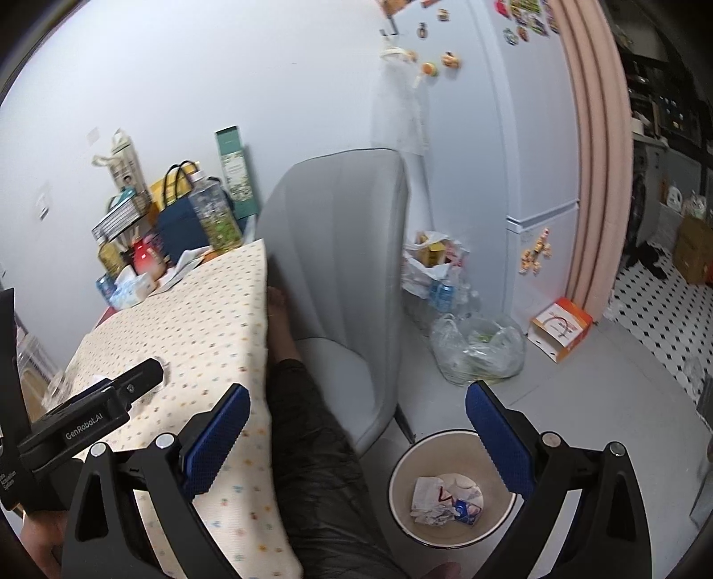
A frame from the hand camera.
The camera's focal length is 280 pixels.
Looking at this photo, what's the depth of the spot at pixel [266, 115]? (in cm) ~82 centimeters.
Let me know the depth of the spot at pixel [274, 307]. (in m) ~0.69 meters.
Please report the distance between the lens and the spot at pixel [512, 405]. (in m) ~0.85 meters.
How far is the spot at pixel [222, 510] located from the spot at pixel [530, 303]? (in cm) ~117 centimeters.
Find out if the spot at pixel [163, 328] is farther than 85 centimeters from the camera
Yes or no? No.
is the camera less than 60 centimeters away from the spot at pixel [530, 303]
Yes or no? No.
